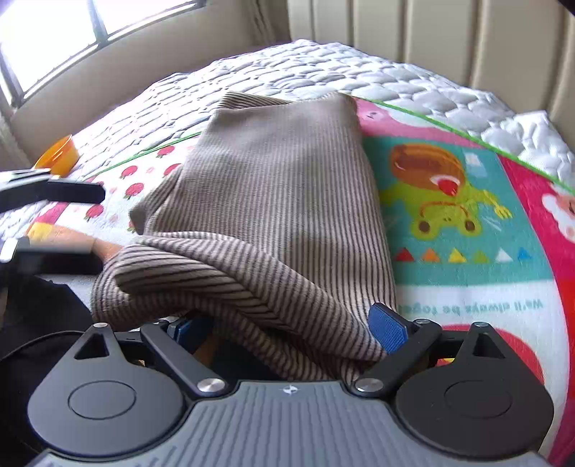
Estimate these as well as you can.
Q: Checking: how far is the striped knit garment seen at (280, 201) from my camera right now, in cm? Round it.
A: I'd say 20 centimetres.
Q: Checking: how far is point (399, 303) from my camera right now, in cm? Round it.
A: I'd say 18 centimetres.
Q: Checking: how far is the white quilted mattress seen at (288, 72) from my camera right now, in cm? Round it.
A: I'd say 51 centimetres.
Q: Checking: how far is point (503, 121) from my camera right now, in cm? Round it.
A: I'd say 32 centimetres.
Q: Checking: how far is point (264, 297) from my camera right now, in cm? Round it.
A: I'd say 13 centimetres.
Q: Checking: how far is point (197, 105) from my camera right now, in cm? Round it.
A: I'd say 47 centimetres.
